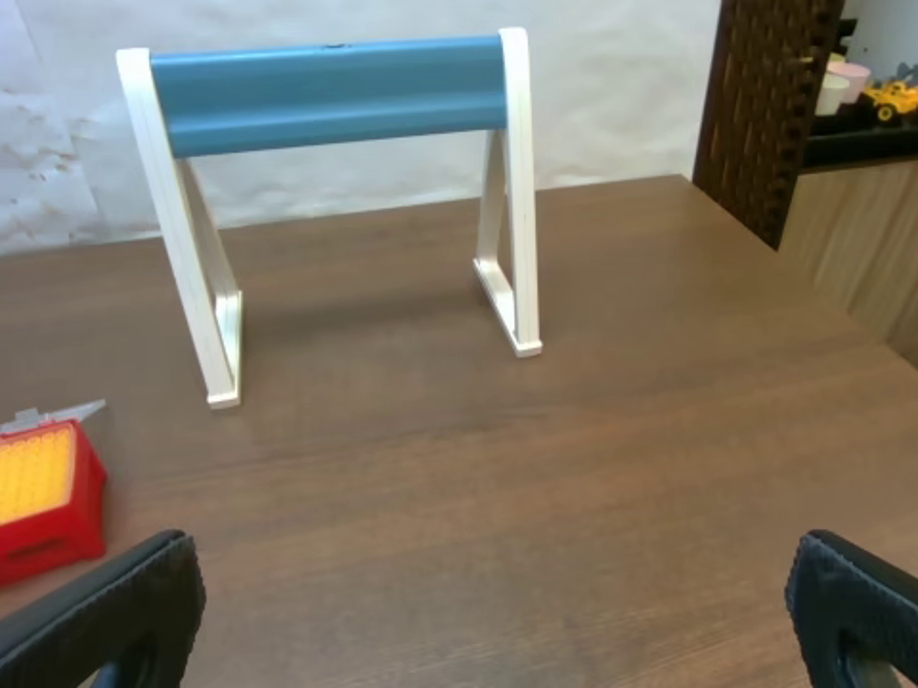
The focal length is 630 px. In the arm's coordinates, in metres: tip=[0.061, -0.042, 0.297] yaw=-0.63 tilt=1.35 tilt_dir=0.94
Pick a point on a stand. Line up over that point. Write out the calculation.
Stand: at (335, 96)
Spot straight below the gripper: below the picture
Error right in the picture ~ -0.129 m
Error up in the picture ~ 0.422 m
Picture right, in the arm's axes = (cos(yaw), sin(yaw)) = (cos(-0.63), sin(-0.63)) = (0.808, -0.589)
Picture up, in the arm's axes = (-sin(yaw), cos(yaw)) = (0.589, 0.808)
Move = error right * picture right + error up * picture up = -0.129 * (0.808, -0.589) + 0.422 * (0.589, 0.808) = (0.144, 0.417) m
New position = tip + move = (0.061, -0.042) + (0.144, 0.417) = (0.205, 0.375) m
Length of the move = sqrt(0.144**2 + 0.417**2) = 0.441 m
Lined up before the move (within 0.02 m)? 0.441 >= 0.02, so no
